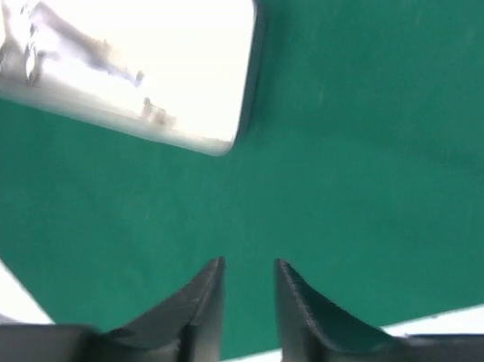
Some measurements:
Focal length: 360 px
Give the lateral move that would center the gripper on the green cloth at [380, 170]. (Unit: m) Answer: 0.085 m right
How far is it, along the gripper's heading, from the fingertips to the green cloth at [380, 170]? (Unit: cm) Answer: 9.3 cm
